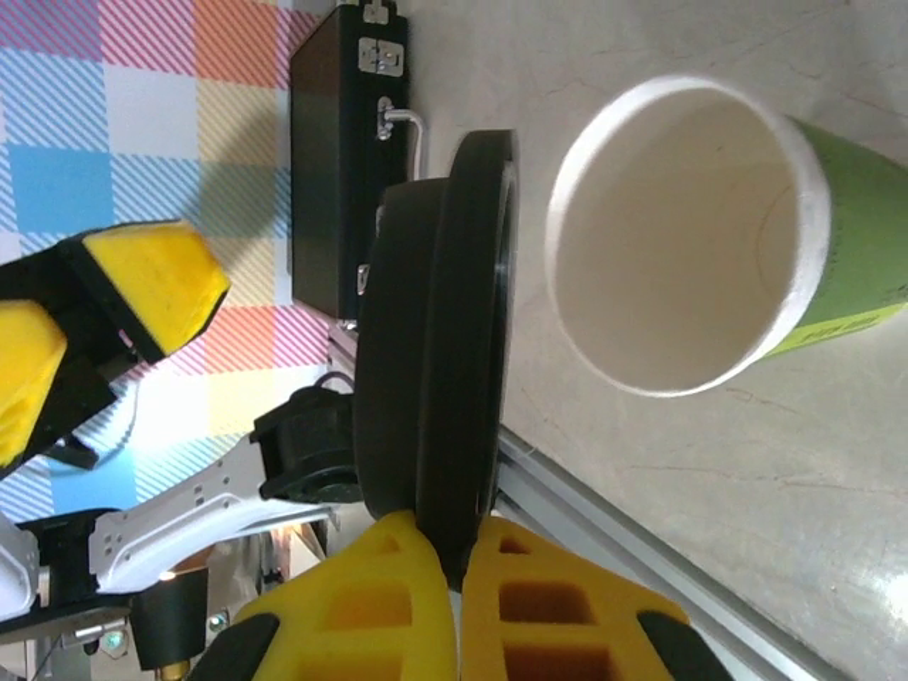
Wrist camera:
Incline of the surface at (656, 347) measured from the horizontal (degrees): 68°
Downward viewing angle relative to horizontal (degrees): 30°
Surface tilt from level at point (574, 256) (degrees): 56°
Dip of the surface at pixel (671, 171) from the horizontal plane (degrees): 86°
